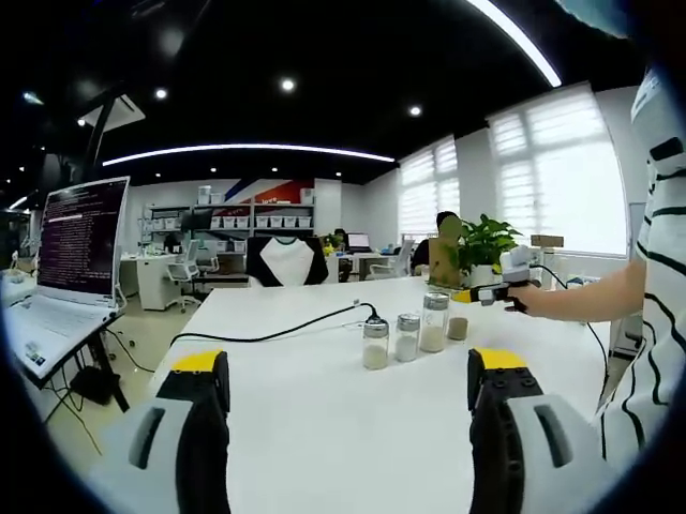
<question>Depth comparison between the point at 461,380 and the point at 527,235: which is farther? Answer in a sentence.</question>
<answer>Of the point at 461,380 and the point at 527,235, the one farther from the camera is the point at 527,235.</answer>
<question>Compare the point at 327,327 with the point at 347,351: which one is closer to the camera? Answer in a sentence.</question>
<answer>Comparing how far the point at 327,327 and the point at 347,351 are from the camera, the nearer is the point at 347,351.</answer>
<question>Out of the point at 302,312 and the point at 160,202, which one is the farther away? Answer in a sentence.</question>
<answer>Measured from the camera, the farther of the point at 302,312 and the point at 160,202 is the point at 160,202.</answer>
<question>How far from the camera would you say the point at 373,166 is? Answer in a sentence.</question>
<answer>Seen from the camera, the point at 373,166 lies at a depth of 510.3cm.</answer>
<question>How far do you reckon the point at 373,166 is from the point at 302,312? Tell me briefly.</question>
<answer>Straight-line distance, the point at 373,166 to the point at 302,312: 501.5cm.</answer>
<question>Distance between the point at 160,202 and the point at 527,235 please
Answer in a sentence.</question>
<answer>In the real scene, the point at 160,202 and the point at 527,235 are separated by 693.9cm, point to point.</answer>
